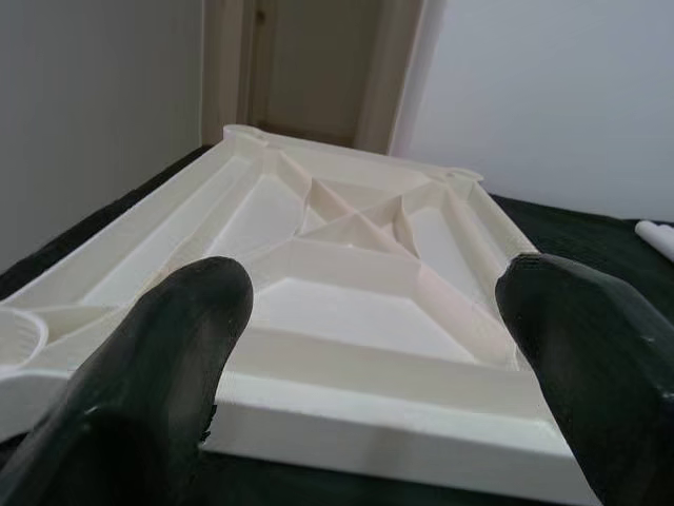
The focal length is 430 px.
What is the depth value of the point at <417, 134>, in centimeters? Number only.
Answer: 67.7
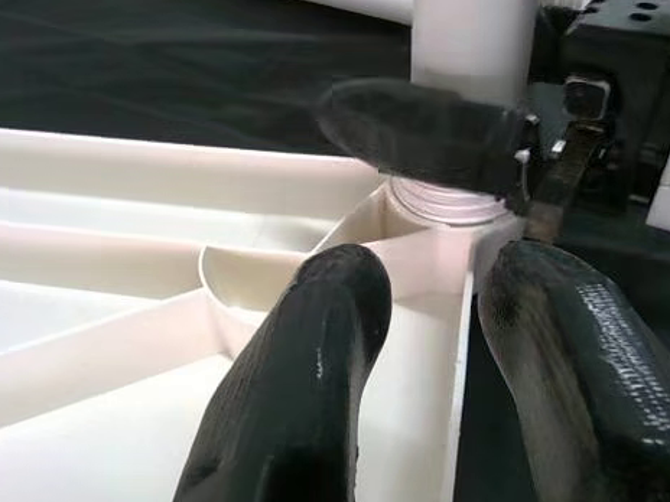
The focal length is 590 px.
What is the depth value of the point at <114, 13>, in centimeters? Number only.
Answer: 44.7
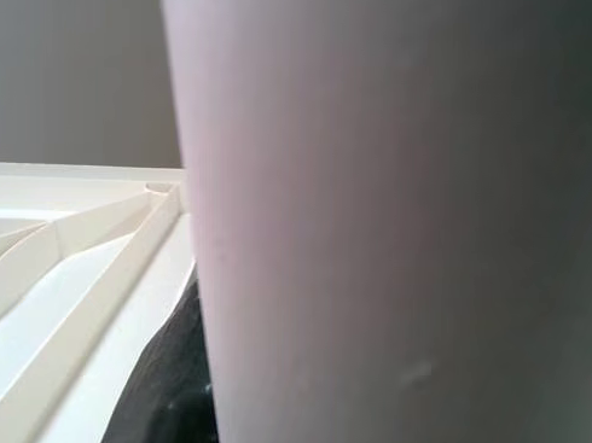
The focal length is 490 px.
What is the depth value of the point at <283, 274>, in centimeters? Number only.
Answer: 5.3
